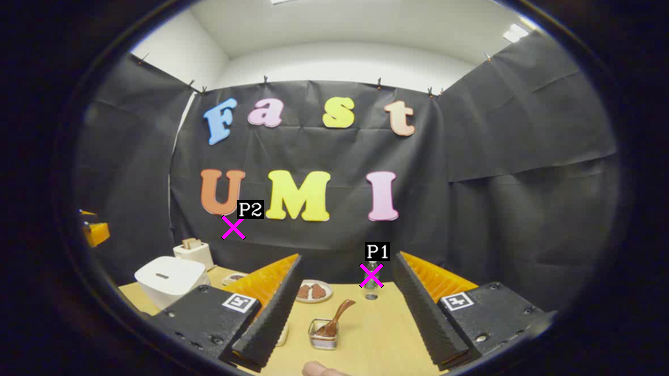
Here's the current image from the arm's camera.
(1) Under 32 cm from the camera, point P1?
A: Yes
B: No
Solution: B: No
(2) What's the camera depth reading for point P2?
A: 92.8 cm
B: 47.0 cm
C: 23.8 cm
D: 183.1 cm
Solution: A: 92.8 cm
